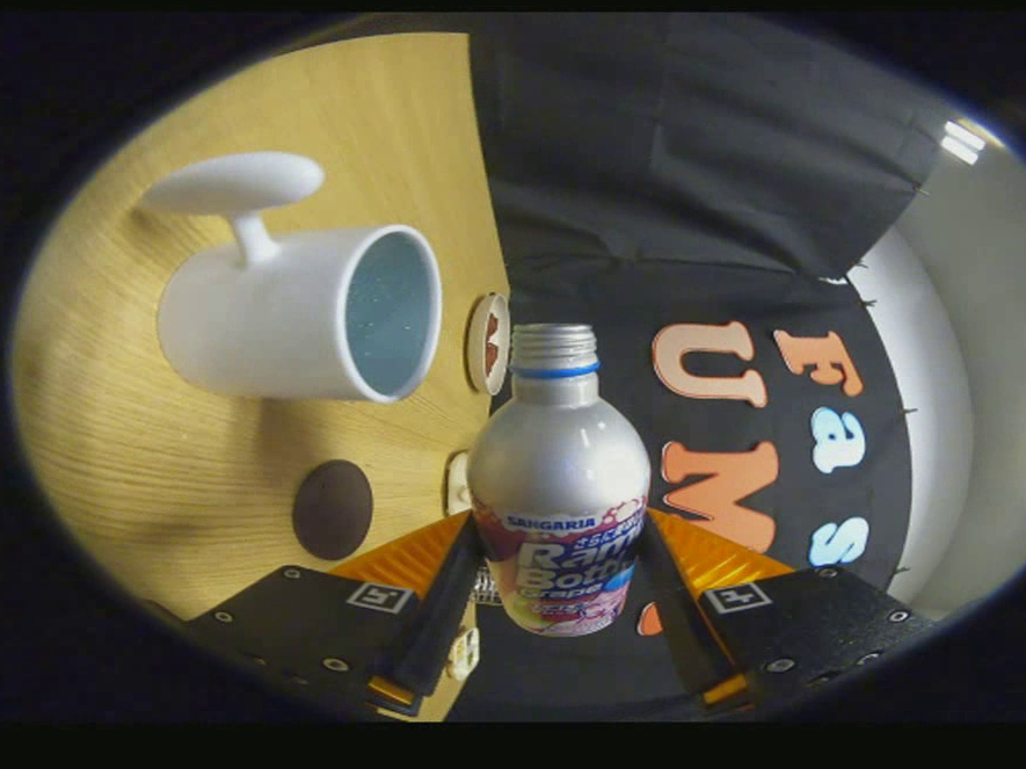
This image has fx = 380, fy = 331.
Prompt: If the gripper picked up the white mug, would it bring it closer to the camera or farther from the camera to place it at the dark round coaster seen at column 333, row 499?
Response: Farther

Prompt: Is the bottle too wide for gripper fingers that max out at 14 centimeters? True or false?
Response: False

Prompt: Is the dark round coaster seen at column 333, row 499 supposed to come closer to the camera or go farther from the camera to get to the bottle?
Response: Closer

